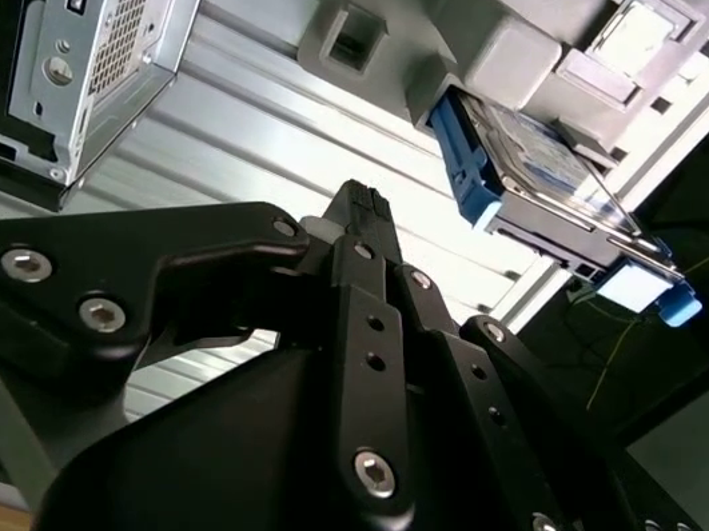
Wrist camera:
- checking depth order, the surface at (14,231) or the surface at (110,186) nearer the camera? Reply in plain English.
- The surface at (14,231) and the surface at (110,186) differ in depth, and the closer of them is the surface at (14,231).
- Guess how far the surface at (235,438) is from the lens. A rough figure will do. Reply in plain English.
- Along the camera's viewing axis, the surface at (235,438) is 69 mm out.
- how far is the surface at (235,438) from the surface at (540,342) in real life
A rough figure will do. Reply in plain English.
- In the real scene, the surface at (540,342) and the surface at (235,438) are separated by 1617 mm, point to point.
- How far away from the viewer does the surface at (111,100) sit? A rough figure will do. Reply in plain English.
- Looking through the camera, the surface at (111,100) is about 256 mm away.
